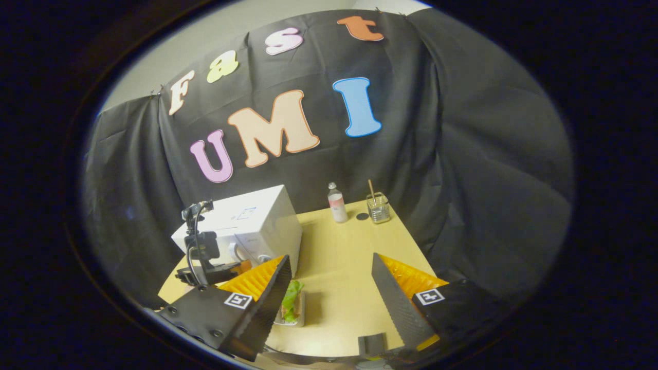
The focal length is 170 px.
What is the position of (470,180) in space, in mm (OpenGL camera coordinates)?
(669, 50, -570)

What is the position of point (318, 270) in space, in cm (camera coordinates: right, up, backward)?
(-3.3, -29.5, -47.1)

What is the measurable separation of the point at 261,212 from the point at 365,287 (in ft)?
1.217

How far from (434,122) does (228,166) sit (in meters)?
1.039

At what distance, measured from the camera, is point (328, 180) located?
0.755m

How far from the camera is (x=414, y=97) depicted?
22.00 inches

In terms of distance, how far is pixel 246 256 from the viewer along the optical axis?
37.7 cm

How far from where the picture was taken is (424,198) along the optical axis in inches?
32.27

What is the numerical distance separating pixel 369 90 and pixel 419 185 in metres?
0.597

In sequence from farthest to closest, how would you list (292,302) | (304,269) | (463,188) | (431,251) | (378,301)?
(431,251)
(463,188)
(304,269)
(378,301)
(292,302)

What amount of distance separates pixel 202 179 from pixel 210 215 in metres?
0.442

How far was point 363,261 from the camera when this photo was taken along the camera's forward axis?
18.53 inches

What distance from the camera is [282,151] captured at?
683 millimetres

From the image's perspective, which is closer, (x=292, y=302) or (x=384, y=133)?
(x=292, y=302)

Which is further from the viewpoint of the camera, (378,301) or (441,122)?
(441,122)

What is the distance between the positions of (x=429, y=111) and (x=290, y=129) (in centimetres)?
65.1

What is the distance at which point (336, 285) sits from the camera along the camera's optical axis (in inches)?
15.70

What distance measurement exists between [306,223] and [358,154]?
424mm

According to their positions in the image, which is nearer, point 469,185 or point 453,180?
point 469,185

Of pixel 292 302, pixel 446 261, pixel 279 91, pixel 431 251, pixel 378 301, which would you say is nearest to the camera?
pixel 292 302

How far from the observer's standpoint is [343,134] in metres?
0.654

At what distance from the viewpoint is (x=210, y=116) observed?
584 mm

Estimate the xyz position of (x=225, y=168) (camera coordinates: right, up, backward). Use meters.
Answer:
(-0.528, 0.119, -0.721)
